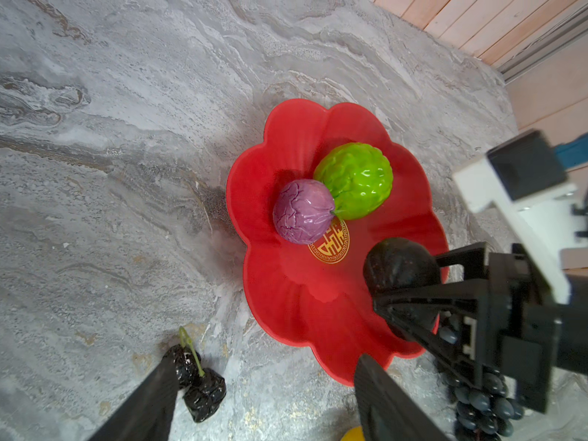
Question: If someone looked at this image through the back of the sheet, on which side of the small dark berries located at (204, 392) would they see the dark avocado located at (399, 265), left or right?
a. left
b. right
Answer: a

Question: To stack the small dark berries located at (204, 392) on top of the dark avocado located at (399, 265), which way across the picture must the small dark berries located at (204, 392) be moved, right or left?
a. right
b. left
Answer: a

